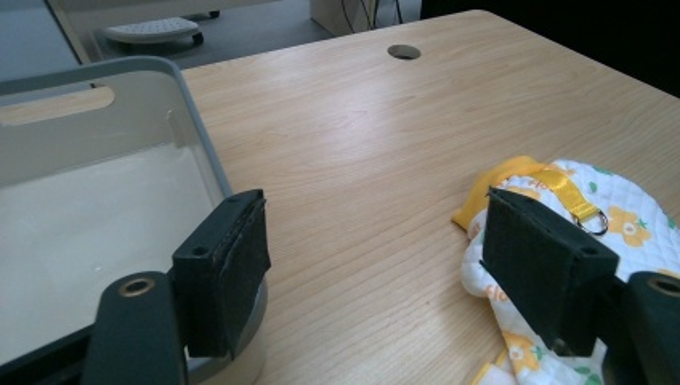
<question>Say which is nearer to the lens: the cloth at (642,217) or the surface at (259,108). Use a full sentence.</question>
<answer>Between the cloth at (642,217) and the surface at (259,108), the one that comes first in depth is the cloth at (642,217).</answer>
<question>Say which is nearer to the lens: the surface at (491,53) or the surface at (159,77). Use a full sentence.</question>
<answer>Between the surface at (491,53) and the surface at (159,77), the one that comes first in depth is the surface at (159,77).</answer>
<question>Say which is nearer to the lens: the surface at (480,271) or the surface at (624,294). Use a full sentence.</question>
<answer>Between the surface at (480,271) and the surface at (624,294), the one that comes first in depth is the surface at (624,294).</answer>
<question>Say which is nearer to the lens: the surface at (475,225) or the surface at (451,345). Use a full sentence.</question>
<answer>Between the surface at (475,225) and the surface at (451,345), the one that comes first in depth is the surface at (451,345).</answer>
